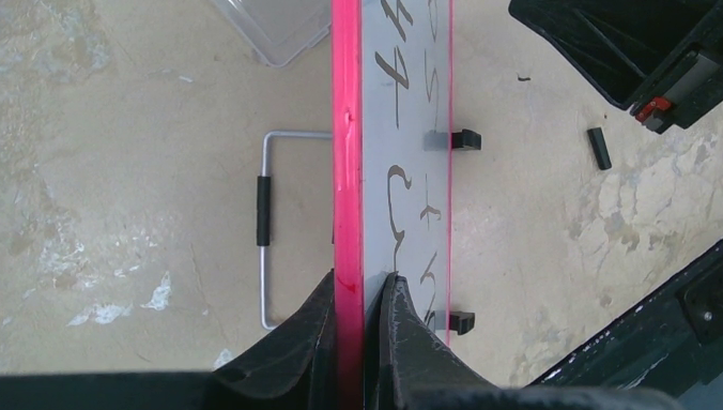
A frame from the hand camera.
Distance, the spot at (614, 13) to the spot at (394, 99)? (Unit: metres) Answer in JSON.
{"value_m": 0.130}

Distance of the spot at (405, 187) from the lens? (Unit: metres) Answer in JSON.
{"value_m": 0.168}

I want to know how far the spot at (614, 13) is from the camera. (Unit: metres) Answer in JSON.
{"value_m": 0.200}

Depth estimate for the spot at (394, 99), please. (Unit: metres) Answer in JSON.
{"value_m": 0.143}

What's the range from the camera to the spot at (45, 147)? (Unit: metres) Answer in JSON.
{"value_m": 0.323}

Does the spot at (676, 26) appear deeper in the image than the spot at (264, 239)? Answer in JSON.
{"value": false}

Would you say the spot at (568, 226) sits under 0.3m away from the camera? Answer in JSON.
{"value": false}

